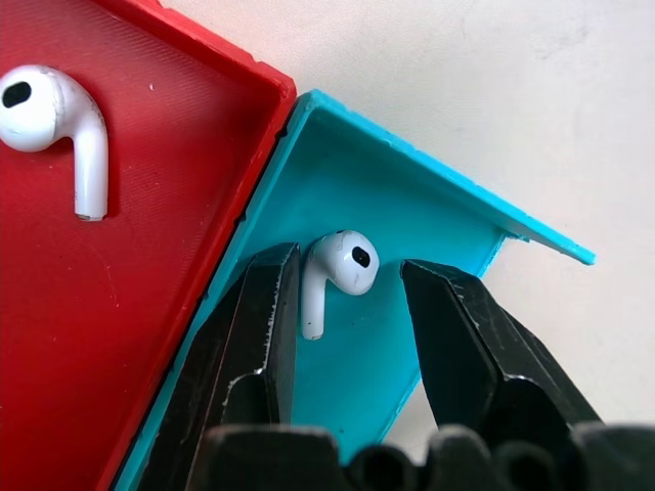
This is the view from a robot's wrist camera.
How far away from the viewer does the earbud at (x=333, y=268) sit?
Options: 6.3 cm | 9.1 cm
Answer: 9.1 cm
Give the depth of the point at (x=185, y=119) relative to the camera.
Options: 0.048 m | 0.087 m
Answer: 0.087 m
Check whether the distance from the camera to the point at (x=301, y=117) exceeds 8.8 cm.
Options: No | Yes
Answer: No
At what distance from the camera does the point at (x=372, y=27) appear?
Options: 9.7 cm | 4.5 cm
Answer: 9.7 cm
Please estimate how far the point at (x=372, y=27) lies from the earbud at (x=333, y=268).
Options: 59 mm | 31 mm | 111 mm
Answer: 59 mm
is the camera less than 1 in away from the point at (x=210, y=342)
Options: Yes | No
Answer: No
